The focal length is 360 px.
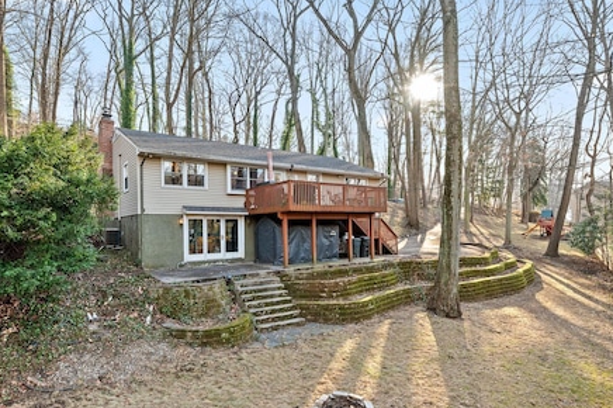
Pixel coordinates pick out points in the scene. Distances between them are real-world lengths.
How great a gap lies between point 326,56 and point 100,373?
30.3 metres

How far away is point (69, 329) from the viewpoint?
279 inches

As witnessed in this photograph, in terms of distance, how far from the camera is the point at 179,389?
5.95 m

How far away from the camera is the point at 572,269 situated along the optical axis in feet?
55.3

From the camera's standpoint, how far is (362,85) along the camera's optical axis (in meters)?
28.4

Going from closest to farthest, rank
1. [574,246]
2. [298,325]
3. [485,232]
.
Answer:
1. [298,325]
2. [574,246]
3. [485,232]

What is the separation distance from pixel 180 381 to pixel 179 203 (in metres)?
7.38

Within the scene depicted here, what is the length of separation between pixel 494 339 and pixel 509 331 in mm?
967

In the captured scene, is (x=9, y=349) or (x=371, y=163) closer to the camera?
(x=9, y=349)

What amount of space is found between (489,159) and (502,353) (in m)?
35.2

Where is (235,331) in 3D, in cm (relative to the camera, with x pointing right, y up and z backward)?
(-162, -289, -795)

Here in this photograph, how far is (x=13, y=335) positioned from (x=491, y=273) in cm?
1464

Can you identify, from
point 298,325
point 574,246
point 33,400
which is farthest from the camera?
point 574,246

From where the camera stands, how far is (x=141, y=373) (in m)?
6.41

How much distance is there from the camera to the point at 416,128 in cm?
2313

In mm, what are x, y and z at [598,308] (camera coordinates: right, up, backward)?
(8967, -3261, -11446)

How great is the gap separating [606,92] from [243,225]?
1739cm

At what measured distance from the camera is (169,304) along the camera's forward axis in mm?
8645

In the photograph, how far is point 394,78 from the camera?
25941 mm

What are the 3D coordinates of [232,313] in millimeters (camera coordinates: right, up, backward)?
(-1914, -2806, -9041)

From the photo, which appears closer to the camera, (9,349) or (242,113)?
(9,349)

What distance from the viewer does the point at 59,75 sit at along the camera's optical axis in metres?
20.7

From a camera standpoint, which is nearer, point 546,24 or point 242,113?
point 546,24
